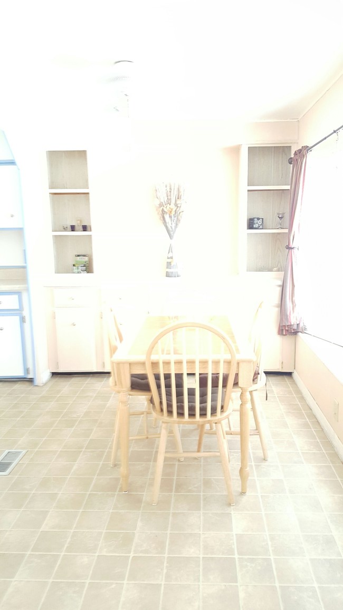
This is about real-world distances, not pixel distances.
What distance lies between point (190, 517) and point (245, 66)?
259 centimetres

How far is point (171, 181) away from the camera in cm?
414

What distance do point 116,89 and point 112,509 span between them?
2.67 metres

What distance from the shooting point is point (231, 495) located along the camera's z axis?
2227 millimetres

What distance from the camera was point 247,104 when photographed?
3.48 metres

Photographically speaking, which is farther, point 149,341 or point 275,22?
point 149,341

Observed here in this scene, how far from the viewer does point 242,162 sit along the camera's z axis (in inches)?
155

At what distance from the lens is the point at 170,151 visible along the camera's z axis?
160 inches

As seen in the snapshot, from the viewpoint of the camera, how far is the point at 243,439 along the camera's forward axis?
2305 mm

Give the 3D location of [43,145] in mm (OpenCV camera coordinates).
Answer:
(-1189, -1478, 4004)

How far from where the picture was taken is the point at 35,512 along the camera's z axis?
7.27ft

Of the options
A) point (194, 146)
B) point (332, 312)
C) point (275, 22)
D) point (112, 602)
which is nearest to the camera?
point (112, 602)

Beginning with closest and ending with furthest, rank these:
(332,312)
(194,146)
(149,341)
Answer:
(149,341), (332,312), (194,146)

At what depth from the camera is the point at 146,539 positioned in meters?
2.00

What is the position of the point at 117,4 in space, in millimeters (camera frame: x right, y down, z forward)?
(-231, -1296, 1859)

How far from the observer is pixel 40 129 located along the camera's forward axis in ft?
12.9

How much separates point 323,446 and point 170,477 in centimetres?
103

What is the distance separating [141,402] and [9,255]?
6.69 ft

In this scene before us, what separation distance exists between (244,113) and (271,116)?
258mm

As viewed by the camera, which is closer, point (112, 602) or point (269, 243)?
point (112, 602)

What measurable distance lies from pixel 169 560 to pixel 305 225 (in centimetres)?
282

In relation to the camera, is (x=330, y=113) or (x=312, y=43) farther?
(x=330, y=113)

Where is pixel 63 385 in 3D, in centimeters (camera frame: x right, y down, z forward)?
(-101, 75, 402)
